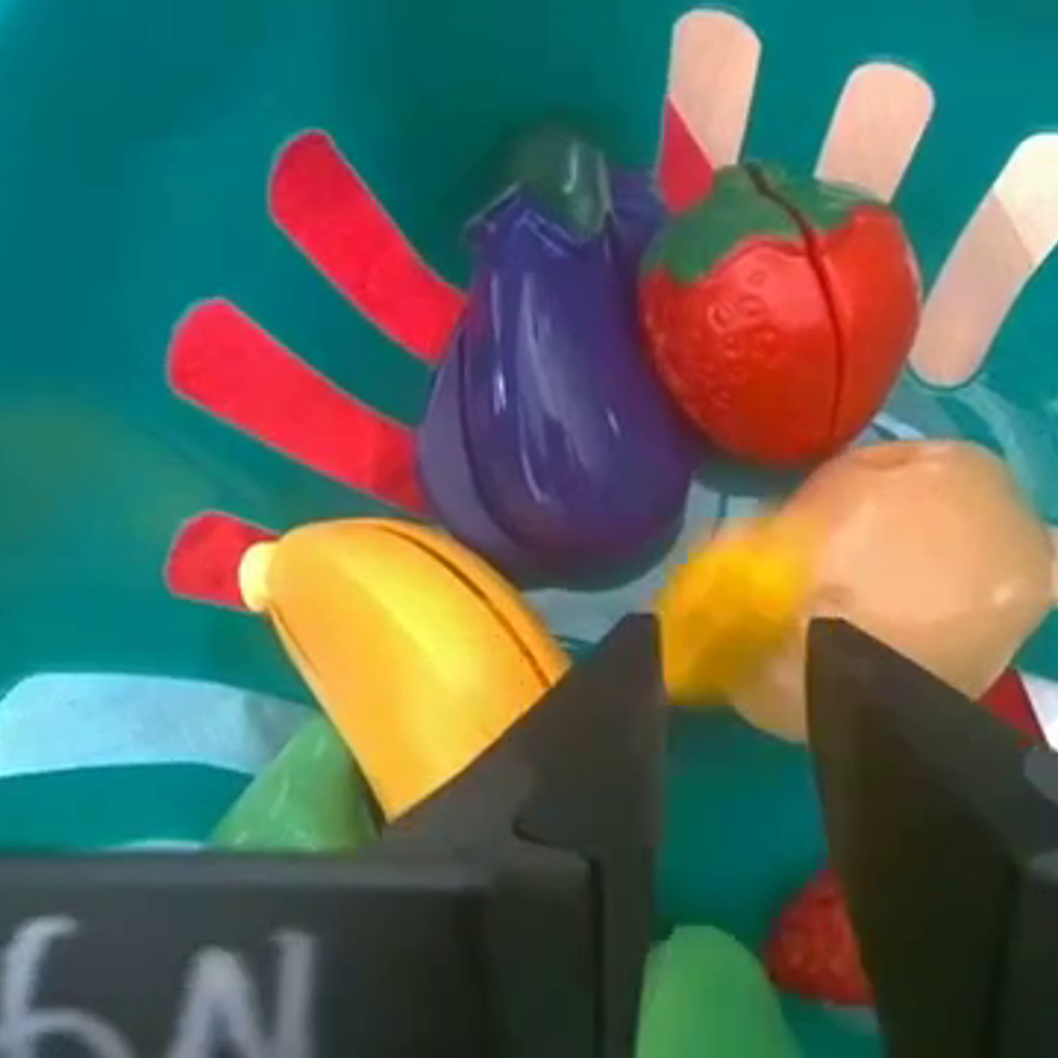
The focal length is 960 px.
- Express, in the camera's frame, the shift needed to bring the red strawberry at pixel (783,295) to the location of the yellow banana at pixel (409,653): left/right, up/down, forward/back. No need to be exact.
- left: 54 millimetres / down: 52 millimetres / back: 3 millimetres
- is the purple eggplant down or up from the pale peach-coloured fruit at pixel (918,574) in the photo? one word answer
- up
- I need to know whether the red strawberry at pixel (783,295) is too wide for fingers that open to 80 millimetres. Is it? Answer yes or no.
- no
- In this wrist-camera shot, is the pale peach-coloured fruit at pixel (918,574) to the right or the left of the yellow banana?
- right
